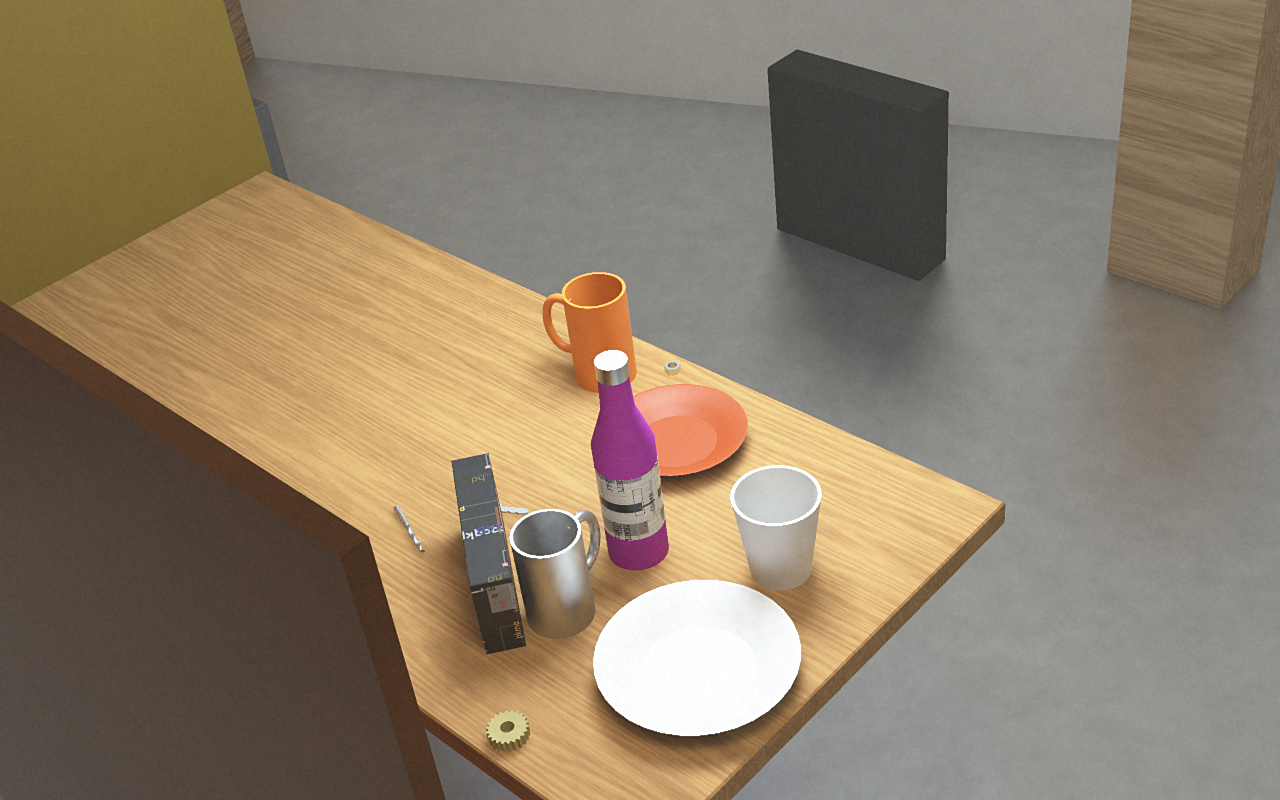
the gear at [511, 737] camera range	1.32 metres
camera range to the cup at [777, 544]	1.39 metres
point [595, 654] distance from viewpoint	1.37 metres
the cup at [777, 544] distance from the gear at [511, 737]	0.29 metres
